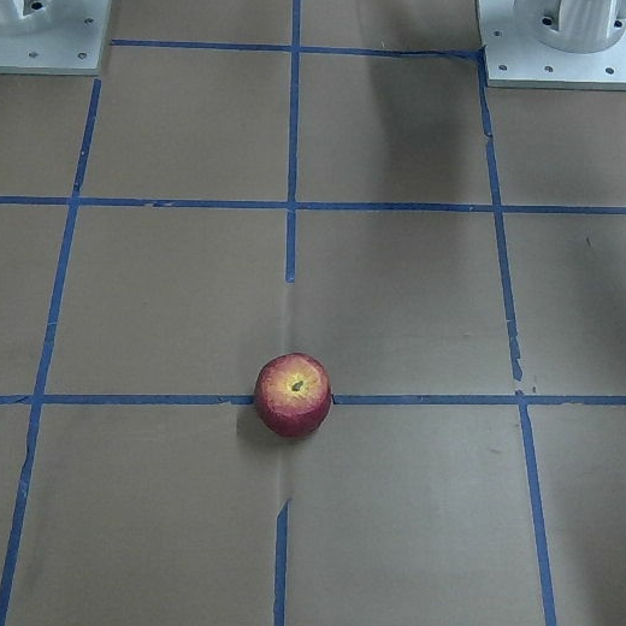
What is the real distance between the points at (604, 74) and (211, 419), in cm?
66.3
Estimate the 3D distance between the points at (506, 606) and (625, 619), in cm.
11.0
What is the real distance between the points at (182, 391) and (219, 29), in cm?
50.6
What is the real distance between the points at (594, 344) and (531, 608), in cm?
28.3
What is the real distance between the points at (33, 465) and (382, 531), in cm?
34.0
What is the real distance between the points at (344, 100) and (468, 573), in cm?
57.8
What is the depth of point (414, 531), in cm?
79.5
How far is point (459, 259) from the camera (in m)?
0.946
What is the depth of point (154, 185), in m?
0.982
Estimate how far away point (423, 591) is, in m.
0.766
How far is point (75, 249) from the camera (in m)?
0.932
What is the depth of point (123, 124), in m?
1.020
